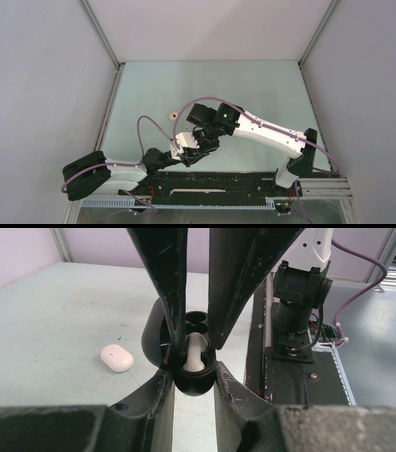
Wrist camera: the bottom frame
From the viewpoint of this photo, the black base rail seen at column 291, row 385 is 0.348 meters away.
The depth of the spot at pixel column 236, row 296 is 0.086 meters.
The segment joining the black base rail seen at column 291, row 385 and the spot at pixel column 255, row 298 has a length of 0.313 meters.
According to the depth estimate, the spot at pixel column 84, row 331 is 0.473 meters from the camera.
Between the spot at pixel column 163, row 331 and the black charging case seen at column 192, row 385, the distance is 0.032 meters.
